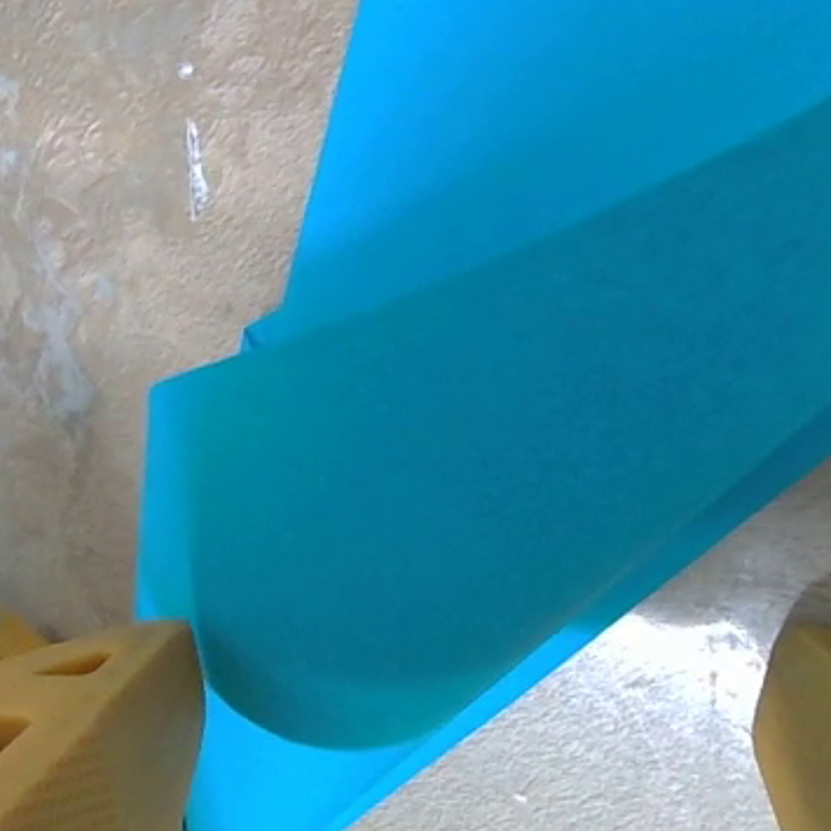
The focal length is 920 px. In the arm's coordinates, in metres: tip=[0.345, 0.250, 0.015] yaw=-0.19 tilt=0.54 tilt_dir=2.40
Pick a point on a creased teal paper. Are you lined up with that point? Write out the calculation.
Creased teal paper: pixel (312, 778)
Spot straight below the gripper: (492, 661)
Error right in the picture ≈ -0.028 m
Error up in the picture ≈ -0.025 m
Picture right, in the arm's axes = (cos(yaw), sin(yaw)) = (cos(-0.19), sin(-0.19)) = (0.982, -0.189)
Picture up, in the arm's axes = (-sin(yaw), cos(yaw)) = (0.189, 0.982)
Move = error right × picture right + error up × picture up = -0.028 × (0.982, -0.189) + (-0.025) × (0.189, 0.982) = (-0.032, -0.019) m
Target = tip + move = (0.345, 0.250) + (-0.032, -0.019) = (0.313, 0.231) m
Length of the move = √((-0.032)² + (-0.019)²) = 0.037 m
Lined up (within 0.02 m)? 0.037 ≥ 0.02, so no
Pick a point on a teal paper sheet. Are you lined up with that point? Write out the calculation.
Teal paper sheet: pixel (354, 403)
Spot straight below the gripper: (492, 661)
Error right in the picture ≈ -0.014 m
Error up in the picture ≈ 0.027 m
Picture right, in the arm's axes = (cos(yaw), sin(yaw)) = (cos(-0.19), sin(-0.19)) = (0.982, -0.189)
Picture up, in the arm's axes = (-sin(yaw), cos(yaw)) = (0.189, 0.982)
Move = error right × picture right + error up × picture up = -0.014 × (0.982, -0.189) + 0.027 × (0.189, 0.982) = (-0.009, 0.029) m
Target = tip + move = (0.345, 0.250) + (-0.009, 0.029) = (0.336, 0.279) m
Length of the move = √((-0.009)² + 0.029²) = 0.030 m
Lined up (within 0.02 m)? 0.030 ≥ 0.02, so no
